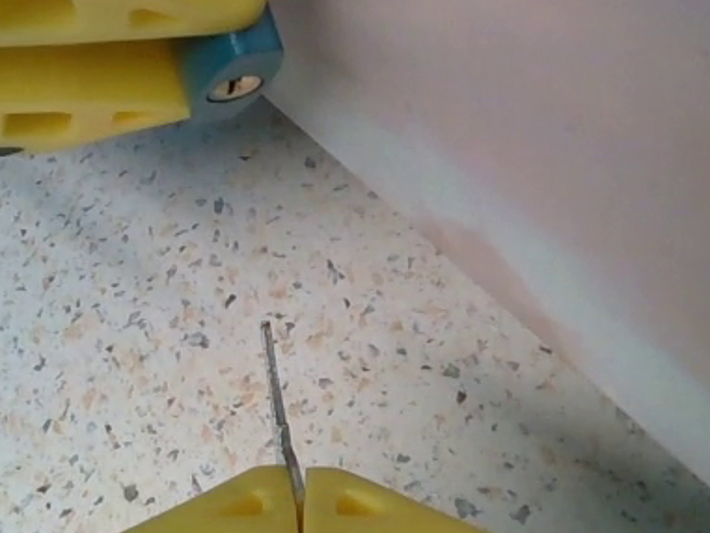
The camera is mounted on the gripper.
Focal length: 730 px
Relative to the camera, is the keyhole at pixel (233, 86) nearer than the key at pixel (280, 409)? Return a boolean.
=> True
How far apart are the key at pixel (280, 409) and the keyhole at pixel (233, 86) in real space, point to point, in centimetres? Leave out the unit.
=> 7.8
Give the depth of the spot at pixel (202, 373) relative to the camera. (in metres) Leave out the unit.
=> 0.166
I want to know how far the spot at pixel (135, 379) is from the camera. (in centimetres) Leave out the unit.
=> 17.0
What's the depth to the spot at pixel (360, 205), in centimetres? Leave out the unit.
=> 17.8
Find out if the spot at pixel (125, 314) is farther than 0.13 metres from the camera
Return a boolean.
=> True
